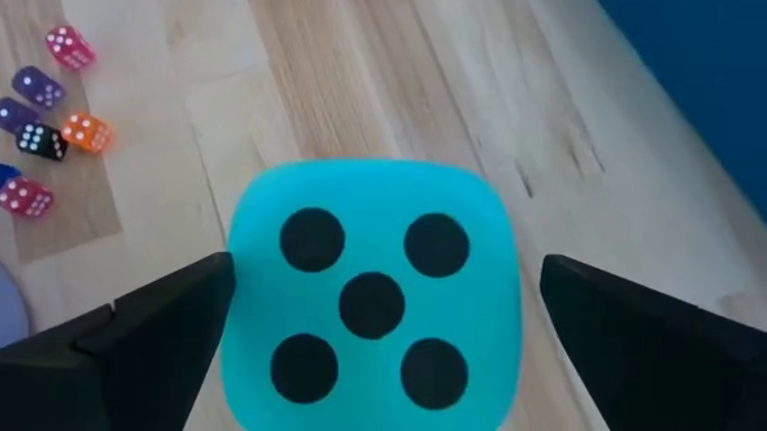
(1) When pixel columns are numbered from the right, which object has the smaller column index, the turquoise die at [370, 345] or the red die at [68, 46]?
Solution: the turquoise die
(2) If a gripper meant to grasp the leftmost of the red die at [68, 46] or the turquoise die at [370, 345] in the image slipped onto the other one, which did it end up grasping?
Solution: the turquoise die
